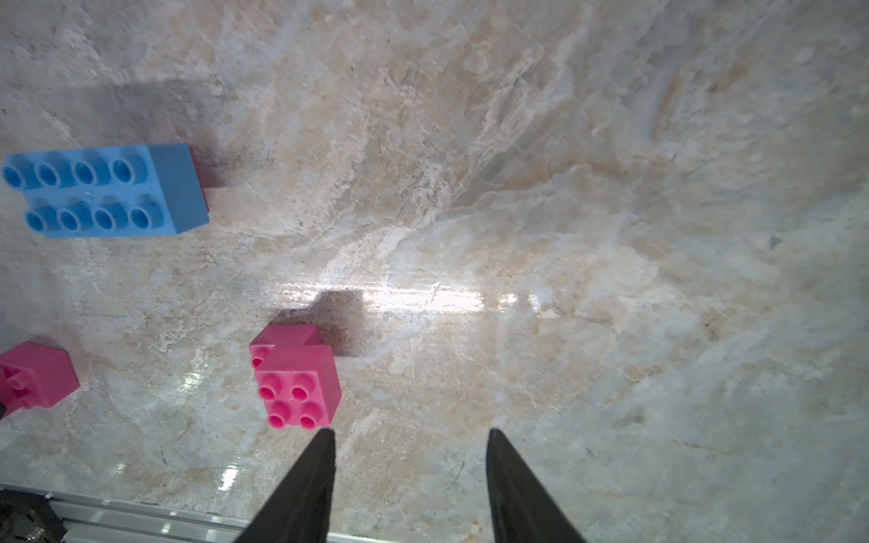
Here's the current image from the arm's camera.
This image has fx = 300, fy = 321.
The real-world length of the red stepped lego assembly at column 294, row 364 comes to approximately 5 cm.
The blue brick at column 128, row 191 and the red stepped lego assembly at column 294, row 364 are 9 cm apart.
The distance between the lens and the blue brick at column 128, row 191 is 12 cm.
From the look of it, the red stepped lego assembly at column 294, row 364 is 14 cm from the camera.
